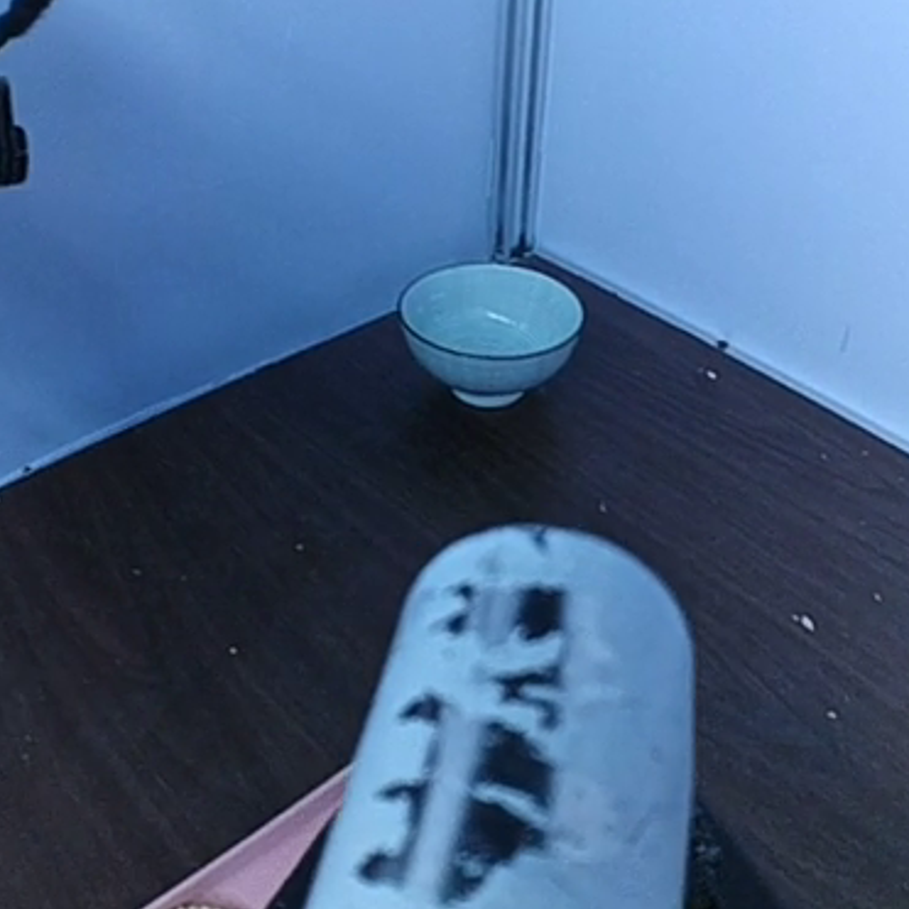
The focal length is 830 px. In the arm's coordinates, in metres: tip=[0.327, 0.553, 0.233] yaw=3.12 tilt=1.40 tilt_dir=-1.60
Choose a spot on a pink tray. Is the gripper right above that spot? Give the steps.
Pink tray: at (241, 880)
Going straight down, the gripper lands at: (525, 829)
Offset right in the picture ≈ -0.095 m
Offset up in the picture ≈ 0.069 m (measured parallel to the ground, though from here the point appears below the landing spot)
Picture right, in the arm's axes = (cos(yaw), sin(yaw)) = (cos(3.12), sin(3.12)) = (-1.000, 0.022)
Picture up, in the arm's axes = (-sin(yaw), cos(yaw)) = (-0.022, -1.000)
Move = offset right · picture right + offset up · picture up = -0.095 · (-1.000, 0.022) + 0.069 · (-0.022, -1.000) = (0.093, -0.071) m
New position = tip + move = (0.327, 0.553) + (0.093, -0.071) = (0.420, 0.482) m
Length of the move = √(0.093² + (-0.071)²) = 0.117 m
Lined up (within 0.02 m)? 0.117 ≥ 0.02, so no
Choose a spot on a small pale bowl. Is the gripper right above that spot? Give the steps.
Small pale bowl: at (491, 327)
Going straight down, the gripper lands at: (525, 829)
Offset right in the picture ≈ -0.010 m
Offset up in the picture ≈ 0.417 m
Picture right, in the arm's axes = (cos(yaw), sin(yaw)) = (cos(3.12), sin(3.12)) = (-1.000, 0.022)
Picture up, in the arm's axes = (-sin(yaw), cos(yaw)) = (-0.022, -1.000)
Move = offset right · picture right + offset up · picture up = -0.010 · (-1.000, 0.022) + 0.417 · (-0.022, -1.000) = (0.001, -0.417) m
New position = tip + move = (0.327, 0.553) + (0.001, -0.417) = (0.328, 0.136) m
Length of the move = √(0.001² + (-0.417)²) = 0.417 m
Lined up (within 0.02 m)? 0.417 ≥ 0.02, so no
